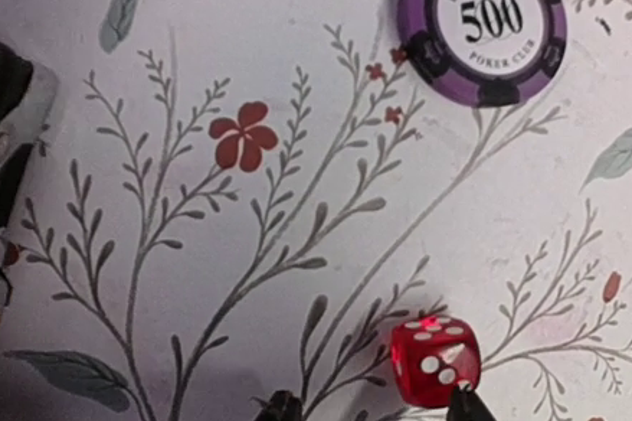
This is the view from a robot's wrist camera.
If y grows downward from the top of the photo, does the purple poker chip near 482,19 have a bigger y than the red dice near 434,349?
Answer:
No
If I push the purple poker chip near 482,19 from its right side, will it move toward the centre or away from the centre of the photo?
Answer:
Toward the centre
Sorting the red dice near 434,349 and the purple poker chip near 482,19 by pixel row counted from the top, largest first, which ends up first in the list: the purple poker chip near 482,19 or the red dice near 434,349?
Answer:
The red dice
Someone directly in front of the camera, looking back at it, wants to face the red dice near 434,349. Should they turn right or left?
Answer:
Left
